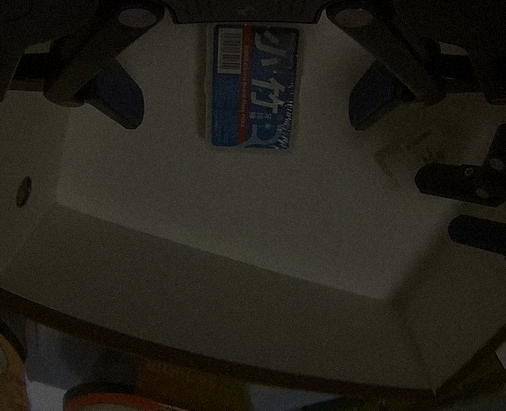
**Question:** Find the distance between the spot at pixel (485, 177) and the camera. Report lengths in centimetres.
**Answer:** 14.0

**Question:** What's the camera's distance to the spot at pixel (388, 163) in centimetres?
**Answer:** 26.1

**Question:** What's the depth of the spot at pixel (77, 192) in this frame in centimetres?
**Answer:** 25.8

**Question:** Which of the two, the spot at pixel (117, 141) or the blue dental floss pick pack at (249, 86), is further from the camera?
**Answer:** spot at pixel (117, 141)

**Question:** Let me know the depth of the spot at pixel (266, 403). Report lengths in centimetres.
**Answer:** 40.5

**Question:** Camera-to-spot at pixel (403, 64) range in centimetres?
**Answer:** 7.4

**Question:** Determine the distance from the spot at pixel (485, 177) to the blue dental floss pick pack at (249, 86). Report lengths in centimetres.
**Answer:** 13.4

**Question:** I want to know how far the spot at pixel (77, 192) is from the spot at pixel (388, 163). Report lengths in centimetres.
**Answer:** 23.3

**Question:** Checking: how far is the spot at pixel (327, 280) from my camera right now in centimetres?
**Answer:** 31.3

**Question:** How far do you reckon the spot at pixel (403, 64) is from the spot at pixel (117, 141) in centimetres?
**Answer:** 21.4

